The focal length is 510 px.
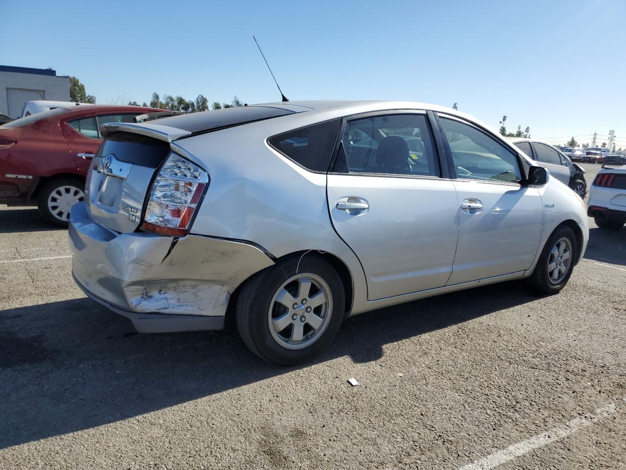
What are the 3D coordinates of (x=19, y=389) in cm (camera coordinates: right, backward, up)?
(-170, -293, -89)

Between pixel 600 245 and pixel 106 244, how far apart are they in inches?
311

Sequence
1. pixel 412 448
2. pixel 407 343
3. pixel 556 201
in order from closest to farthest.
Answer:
1. pixel 412 448
2. pixel 407 343
3. pixel 556 201

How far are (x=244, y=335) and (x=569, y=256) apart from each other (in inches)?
144

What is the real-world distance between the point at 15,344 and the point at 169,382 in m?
1.24

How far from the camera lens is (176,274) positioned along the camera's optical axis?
9.62 feet

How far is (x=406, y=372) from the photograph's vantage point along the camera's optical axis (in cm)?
336

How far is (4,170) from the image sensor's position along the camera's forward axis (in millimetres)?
6719

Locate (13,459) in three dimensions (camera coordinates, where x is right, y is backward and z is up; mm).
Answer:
(-1383, -2342, -1037)

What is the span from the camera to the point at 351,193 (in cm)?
336

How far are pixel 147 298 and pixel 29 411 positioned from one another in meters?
0.84

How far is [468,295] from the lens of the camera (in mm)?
5020

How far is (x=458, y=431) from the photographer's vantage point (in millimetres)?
2742

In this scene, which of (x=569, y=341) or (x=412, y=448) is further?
(x=569, y=341)

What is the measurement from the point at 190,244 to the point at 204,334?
116cm

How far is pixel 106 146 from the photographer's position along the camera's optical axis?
362 centimetres

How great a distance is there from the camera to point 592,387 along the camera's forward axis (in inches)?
129

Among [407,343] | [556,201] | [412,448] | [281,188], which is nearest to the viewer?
[412,448]

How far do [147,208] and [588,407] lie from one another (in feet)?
9.43

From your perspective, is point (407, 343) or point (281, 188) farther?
point (407, 343)

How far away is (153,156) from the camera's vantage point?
3064mm

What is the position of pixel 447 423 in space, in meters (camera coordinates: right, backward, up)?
(0.75, -2.81, -1.04)
